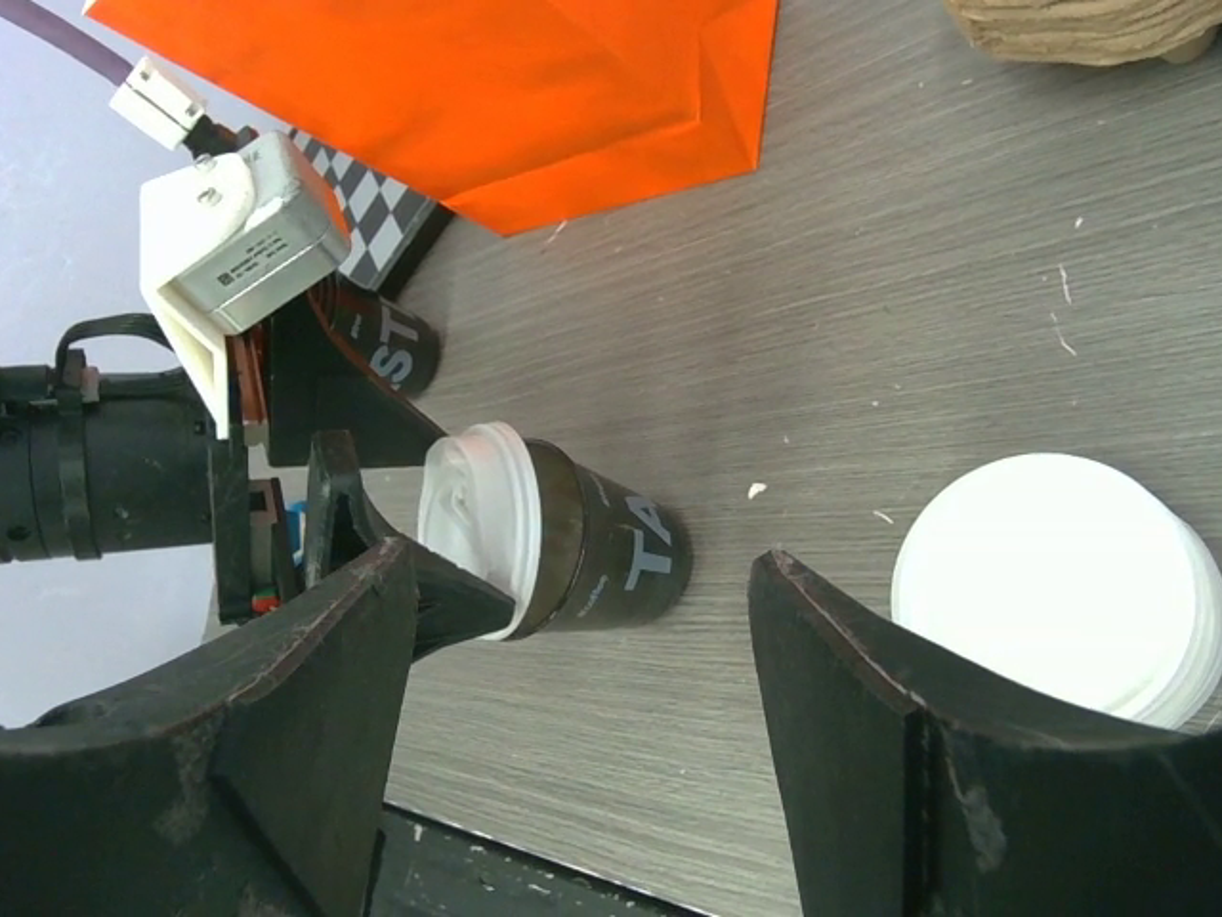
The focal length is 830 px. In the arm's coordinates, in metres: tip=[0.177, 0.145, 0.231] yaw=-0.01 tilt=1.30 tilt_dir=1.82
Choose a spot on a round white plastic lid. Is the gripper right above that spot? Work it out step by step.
Round white plastic lid: at (1054, 574)
Where the gripper would land: (997, 657)
Gap right in the picture ≈ 0.037 m
Gap up in the picture ≈ 0.018 m
Picture right, in the arm's axes = (cos(yaw), sin(yaw)) = (cos(-0.01), sin(-0.01)) = (1.000, -0.010)
Picture up, in the arm's axes = (-sin(yaw), cos(yaw)) = (0.010, 1.000)
Move = gap right × picture right + gap up × picture up = 0.037 × (1.000, -0.010) + 0.018 × (0.010, 1.000) = (0.037, 0.018) m
Target = tip + move = (0.177, 0.145) + (0.037, 0.018) = (0.214, 0.163) m
Distance to move = √(0.037² + 0.018²) = 0.041 m
Lined up (within 0.02 m)? 0.041 ≥ 0.02, so no
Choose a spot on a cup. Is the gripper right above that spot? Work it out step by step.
Cup: at (537, 524)
Where the gripper would land: (997, 657)
Gap right in the picture ≈ -0.121 m
Gap up in the picture ≈ 0.051 m
Picture right, in the arm's axes = (cos(yaw), sin(yaw)) = (cos(-0.01), sin(-0.01)) = (1.000, -0.010)
Picture up, in the arm's axes = (-sin(yaw), cos(yaw)) = (0.010, 1.000)
Move = gap right × picture right + gap up × picture up = -0.121 × (1.000, -0.010) + 0.051 × (0.010, 1.000) = (-0.120, 0.052) m
Target = tip + move = (0.177, 0.145) + (-0.120, 0.052) = (0.057, 0.197) m
Distance to move = √((-0.120)² + 0.052²) = 0.131 m
Lined up (within 0.02 m)? 0.131 ≥ 0.02, so no
